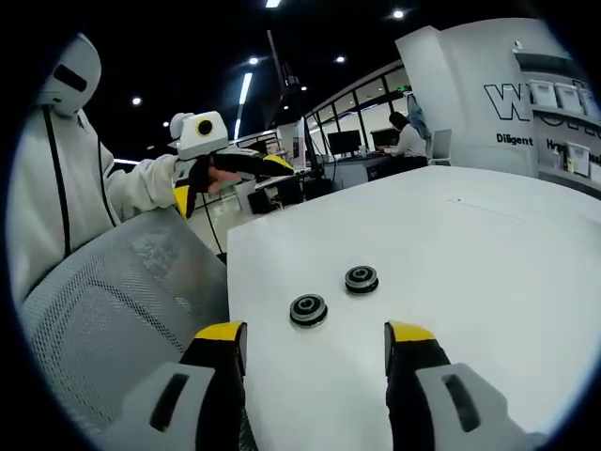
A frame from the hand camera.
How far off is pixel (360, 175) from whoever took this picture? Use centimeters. About 223.0 cm.
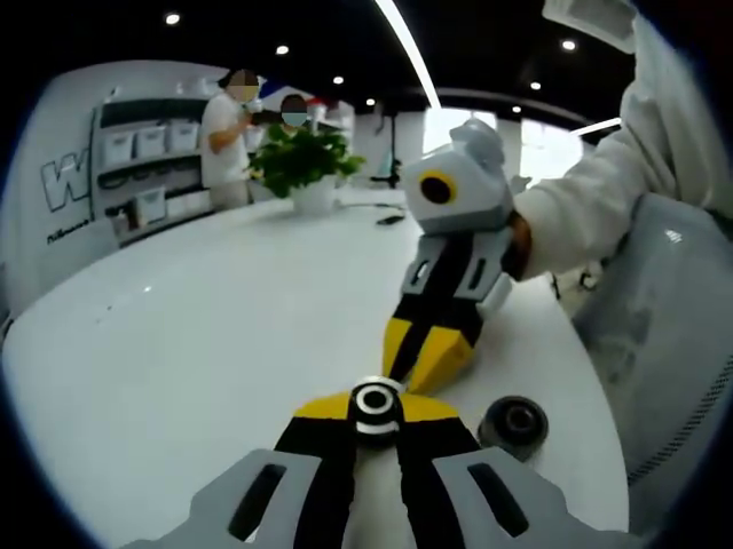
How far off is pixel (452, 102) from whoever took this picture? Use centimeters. About 403.1 cm.
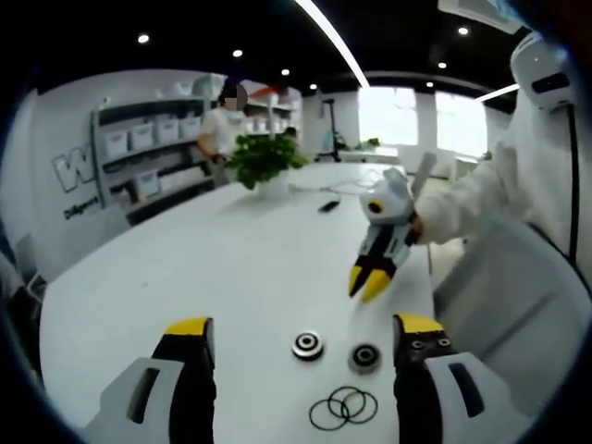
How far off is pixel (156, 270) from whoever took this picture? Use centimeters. About 41.3 cm.
